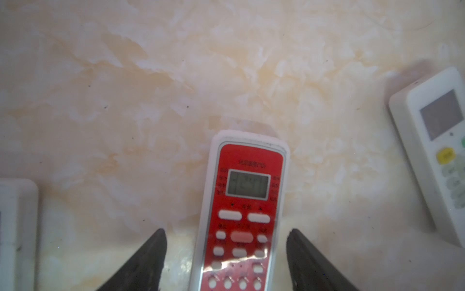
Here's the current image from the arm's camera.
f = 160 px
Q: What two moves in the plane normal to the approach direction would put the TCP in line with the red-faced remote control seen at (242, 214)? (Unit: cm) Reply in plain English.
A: Slide 1.1 cm right and 0.5 cm up.
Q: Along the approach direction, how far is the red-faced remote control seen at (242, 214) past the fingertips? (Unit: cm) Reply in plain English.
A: About 1.2 cm along the axis.
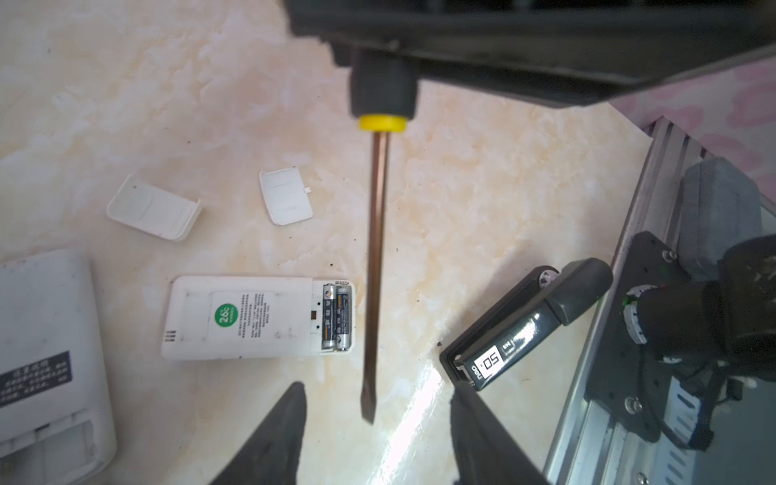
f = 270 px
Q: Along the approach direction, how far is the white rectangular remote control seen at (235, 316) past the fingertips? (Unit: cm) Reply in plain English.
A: About 8.9 cm along the axis.
